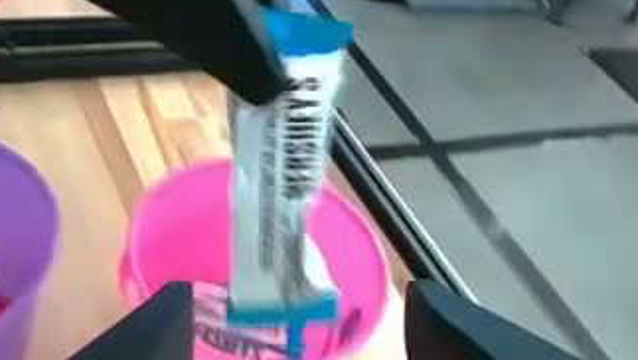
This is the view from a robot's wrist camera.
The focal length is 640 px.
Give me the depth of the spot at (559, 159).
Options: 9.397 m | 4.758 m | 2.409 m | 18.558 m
2.409 m
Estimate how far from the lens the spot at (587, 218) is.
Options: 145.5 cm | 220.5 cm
220.5 cm
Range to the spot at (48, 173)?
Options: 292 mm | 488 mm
488 mm
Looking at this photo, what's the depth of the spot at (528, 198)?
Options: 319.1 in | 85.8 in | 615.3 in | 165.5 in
85.8 in
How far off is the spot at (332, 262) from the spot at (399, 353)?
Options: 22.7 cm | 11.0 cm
11.0 cm
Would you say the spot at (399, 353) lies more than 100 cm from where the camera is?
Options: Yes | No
No
